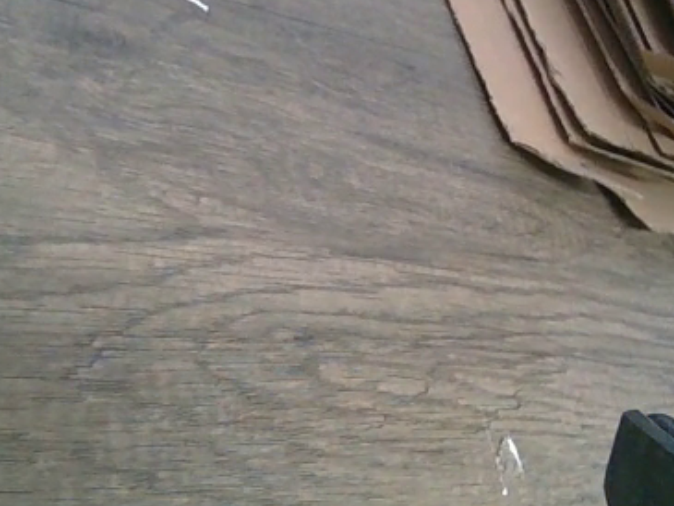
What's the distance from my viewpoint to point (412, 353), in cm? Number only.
28.5
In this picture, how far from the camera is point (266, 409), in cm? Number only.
23.8
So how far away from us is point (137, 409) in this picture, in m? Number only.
0.214
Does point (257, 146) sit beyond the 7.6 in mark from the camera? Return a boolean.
true
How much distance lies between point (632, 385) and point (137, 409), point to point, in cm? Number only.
23.5
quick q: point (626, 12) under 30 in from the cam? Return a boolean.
true
